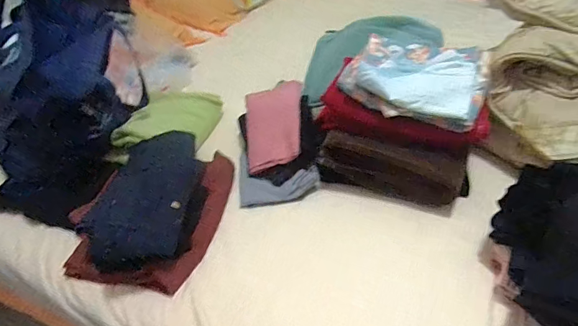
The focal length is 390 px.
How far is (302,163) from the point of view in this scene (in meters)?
0.732

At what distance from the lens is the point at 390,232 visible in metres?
0.704

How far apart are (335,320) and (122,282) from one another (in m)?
0.329

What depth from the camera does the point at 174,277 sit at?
0.602 metres

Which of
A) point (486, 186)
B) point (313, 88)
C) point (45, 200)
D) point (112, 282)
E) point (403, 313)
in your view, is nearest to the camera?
point (403, 313)

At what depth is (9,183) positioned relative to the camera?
76.4 centimetres

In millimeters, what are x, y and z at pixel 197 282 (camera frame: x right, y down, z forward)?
(-140, 183, 599)

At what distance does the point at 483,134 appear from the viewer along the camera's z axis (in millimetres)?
620

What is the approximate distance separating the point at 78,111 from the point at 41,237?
0.240 m

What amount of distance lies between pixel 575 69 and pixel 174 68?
3.090 ft

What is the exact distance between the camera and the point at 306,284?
0.587m

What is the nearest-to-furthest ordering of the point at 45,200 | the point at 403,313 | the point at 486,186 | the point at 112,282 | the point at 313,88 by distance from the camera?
the point at 403,313
the point at 112,282
the point at 486,186
the point at 45,200
the point at 313,88

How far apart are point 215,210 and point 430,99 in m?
0.412

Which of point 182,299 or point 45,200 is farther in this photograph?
point 45,200

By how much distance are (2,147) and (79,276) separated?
0.347m

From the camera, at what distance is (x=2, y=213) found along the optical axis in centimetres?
73.0

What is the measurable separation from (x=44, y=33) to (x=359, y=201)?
0.687 m

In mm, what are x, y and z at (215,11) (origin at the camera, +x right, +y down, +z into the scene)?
(-299, -614, 1583)

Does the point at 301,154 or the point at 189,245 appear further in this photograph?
the point at 301,154

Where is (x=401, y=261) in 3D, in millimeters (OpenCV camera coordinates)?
(197, 172, 682)

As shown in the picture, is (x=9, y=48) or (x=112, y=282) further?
(x=9, y=48)

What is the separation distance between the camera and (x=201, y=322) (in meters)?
0.555

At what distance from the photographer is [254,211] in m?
0.709
